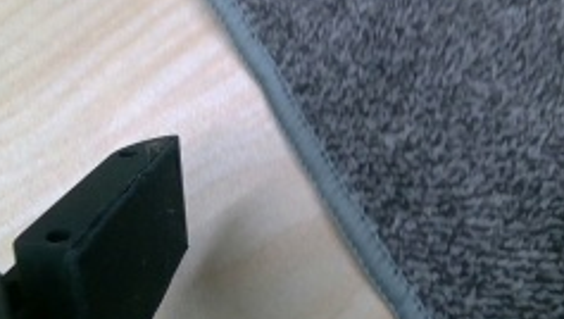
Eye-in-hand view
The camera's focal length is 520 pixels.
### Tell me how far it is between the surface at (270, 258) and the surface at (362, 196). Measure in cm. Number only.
2.4

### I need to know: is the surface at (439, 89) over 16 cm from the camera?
No

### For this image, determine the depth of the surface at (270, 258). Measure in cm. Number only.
11.1

